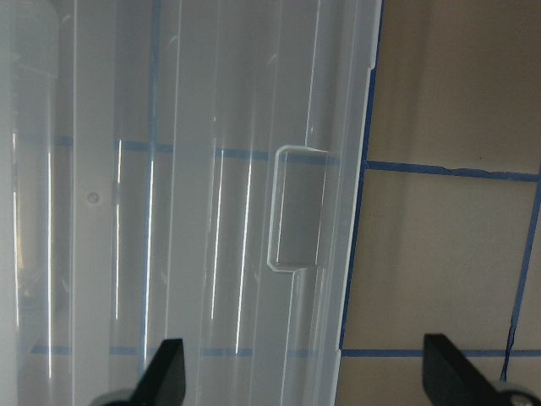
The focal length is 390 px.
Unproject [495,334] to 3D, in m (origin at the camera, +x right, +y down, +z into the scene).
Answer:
(0.301, 0.177, 0.527)

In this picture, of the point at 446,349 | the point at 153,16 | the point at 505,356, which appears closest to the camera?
the point at 446,349

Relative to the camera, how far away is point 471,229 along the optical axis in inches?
19.50

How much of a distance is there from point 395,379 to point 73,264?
420mm

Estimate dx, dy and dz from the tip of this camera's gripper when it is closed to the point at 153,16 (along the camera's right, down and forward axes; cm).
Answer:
(-13.3, -24.8, 24.1)

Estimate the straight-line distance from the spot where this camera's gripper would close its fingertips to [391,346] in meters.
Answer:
0.397

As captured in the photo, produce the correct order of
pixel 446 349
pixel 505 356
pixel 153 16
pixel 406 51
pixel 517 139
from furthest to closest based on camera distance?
pixel 505 356, pixel 517 139, pixel 406 51, pixel 153 16, pixel 446 349

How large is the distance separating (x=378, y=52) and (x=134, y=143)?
0.936 feet

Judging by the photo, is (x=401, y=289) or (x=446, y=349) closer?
(x=446, y=349)

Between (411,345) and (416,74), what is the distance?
1.112ft

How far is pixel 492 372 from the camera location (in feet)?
1.759

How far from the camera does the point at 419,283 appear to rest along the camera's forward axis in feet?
1.635

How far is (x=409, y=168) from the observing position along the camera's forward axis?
47.1 centimetres

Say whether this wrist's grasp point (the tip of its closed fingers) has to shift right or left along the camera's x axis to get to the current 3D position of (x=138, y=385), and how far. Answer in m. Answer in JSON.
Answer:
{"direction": "left", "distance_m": 0.050}

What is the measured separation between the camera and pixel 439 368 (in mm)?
131

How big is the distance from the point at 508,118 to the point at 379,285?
0.844 feet

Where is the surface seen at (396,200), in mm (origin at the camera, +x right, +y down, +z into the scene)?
(151, -3, 475)

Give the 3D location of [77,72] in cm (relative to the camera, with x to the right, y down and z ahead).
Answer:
(-19.3, -12.9, 38.8)

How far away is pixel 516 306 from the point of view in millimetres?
524

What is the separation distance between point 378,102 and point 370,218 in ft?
0.446

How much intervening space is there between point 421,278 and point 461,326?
0.304 ft

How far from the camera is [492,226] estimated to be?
498mm

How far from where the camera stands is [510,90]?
0.472 m

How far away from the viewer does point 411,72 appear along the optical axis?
1.481ft

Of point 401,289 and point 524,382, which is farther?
point 524,382

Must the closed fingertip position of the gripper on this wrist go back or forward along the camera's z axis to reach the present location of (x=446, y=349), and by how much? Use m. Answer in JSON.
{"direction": "back", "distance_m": 0.030}

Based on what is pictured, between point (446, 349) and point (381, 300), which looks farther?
point (381, 300)
